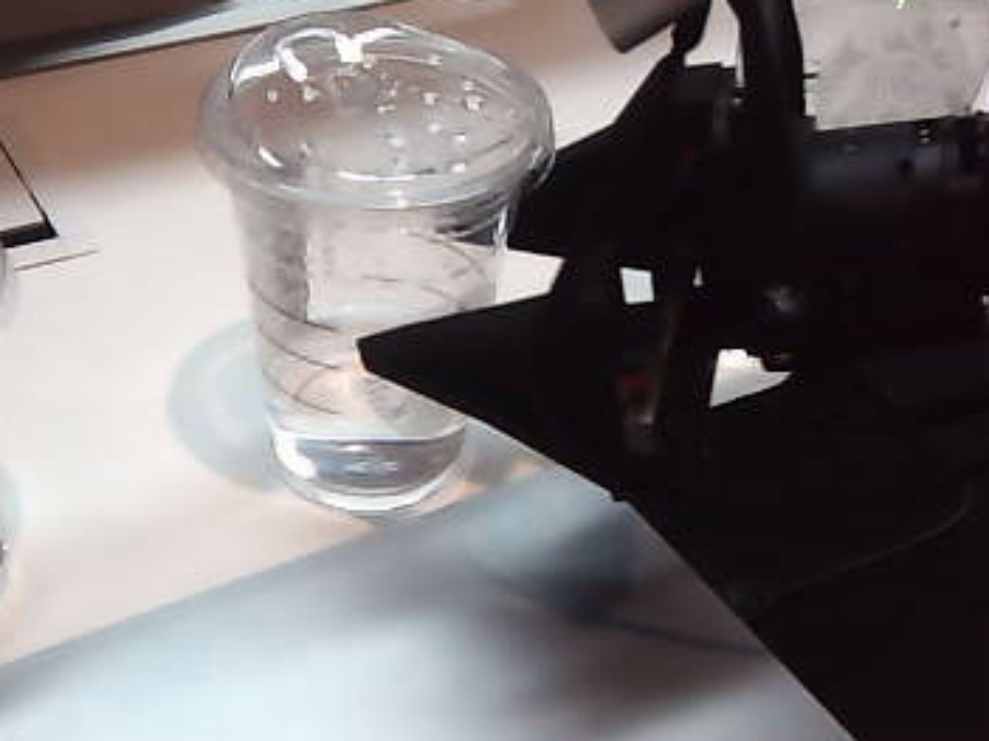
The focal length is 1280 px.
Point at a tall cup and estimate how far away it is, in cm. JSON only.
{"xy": [373, 142], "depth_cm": 32.8}
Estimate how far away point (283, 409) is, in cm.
39.0
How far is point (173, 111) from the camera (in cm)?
59.2
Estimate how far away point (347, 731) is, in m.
0.33
